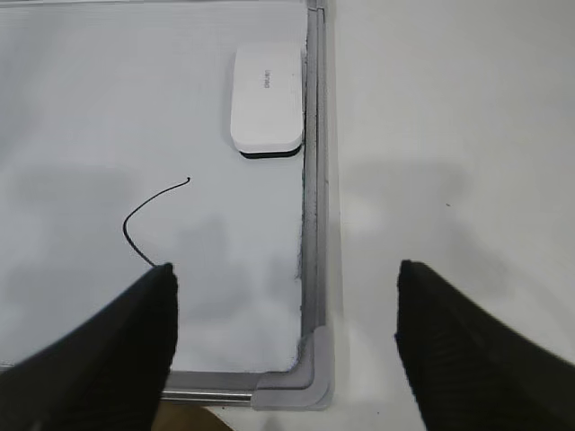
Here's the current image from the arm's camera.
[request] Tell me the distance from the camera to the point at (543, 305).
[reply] 0.292 m
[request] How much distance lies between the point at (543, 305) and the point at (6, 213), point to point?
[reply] 0.404 m
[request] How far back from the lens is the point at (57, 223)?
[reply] 0.348 m
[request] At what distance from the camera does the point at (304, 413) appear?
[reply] 0.268 m
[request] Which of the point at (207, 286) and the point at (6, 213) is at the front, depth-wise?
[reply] the point at (207, 286)
